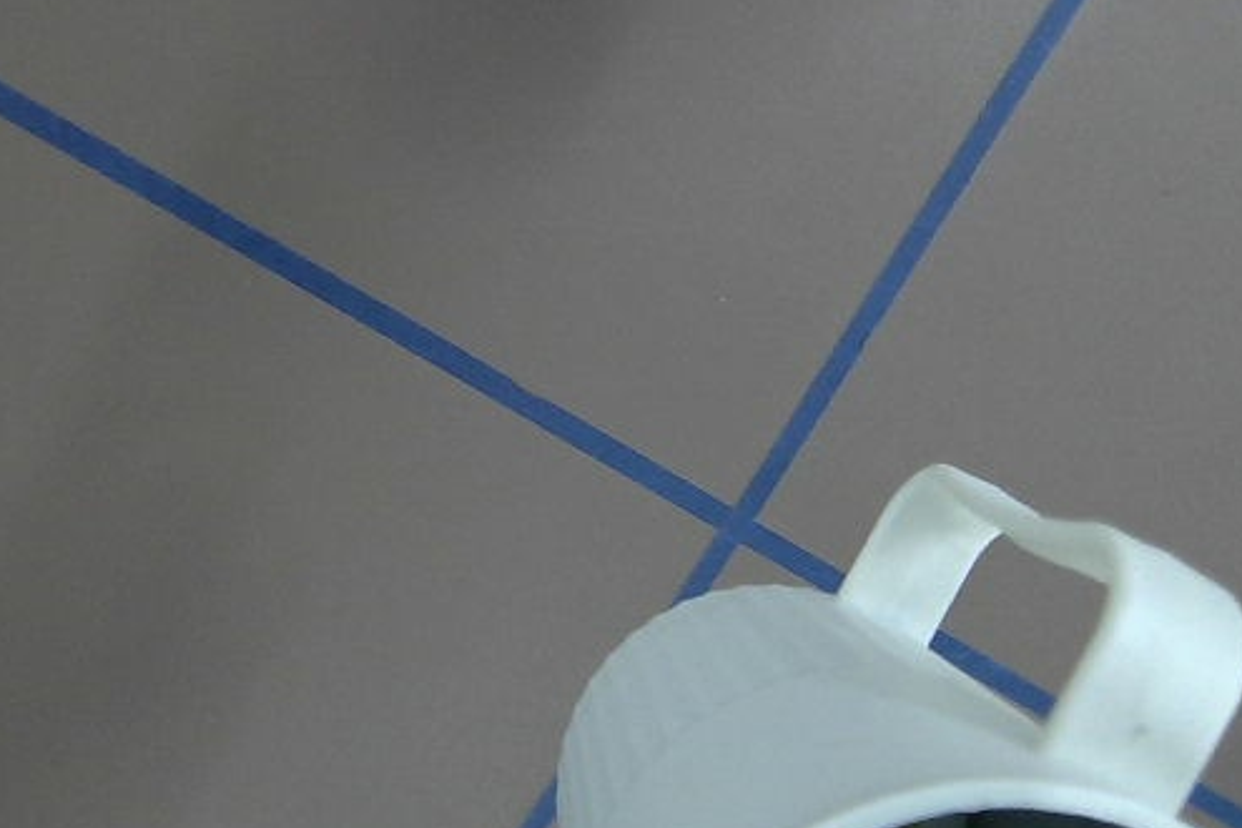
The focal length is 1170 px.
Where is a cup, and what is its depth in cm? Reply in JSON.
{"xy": [814, 771], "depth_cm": 15.0}
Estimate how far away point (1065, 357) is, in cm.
43.4
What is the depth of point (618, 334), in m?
0.415
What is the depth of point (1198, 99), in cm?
42.1
